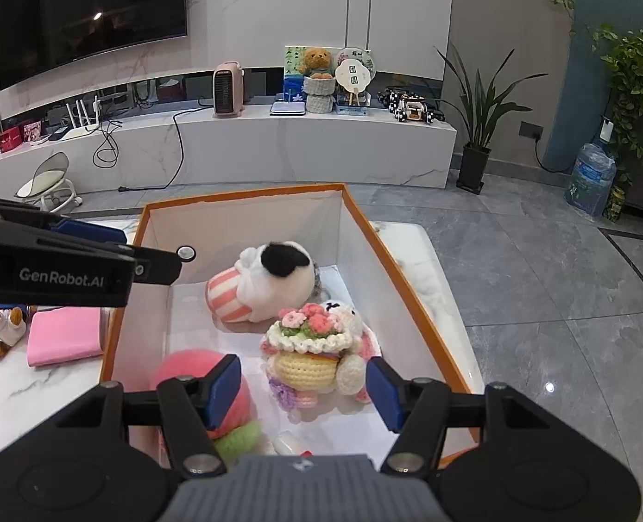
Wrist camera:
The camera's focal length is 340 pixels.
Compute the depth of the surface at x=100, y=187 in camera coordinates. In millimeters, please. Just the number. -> 1443
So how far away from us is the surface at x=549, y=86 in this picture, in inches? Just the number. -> 57.7
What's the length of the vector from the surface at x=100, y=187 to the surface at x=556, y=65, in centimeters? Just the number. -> 250.5
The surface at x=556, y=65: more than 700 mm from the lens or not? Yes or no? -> Yes
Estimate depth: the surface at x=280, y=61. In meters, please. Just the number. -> 1.421
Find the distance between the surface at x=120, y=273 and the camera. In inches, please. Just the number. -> 4.4
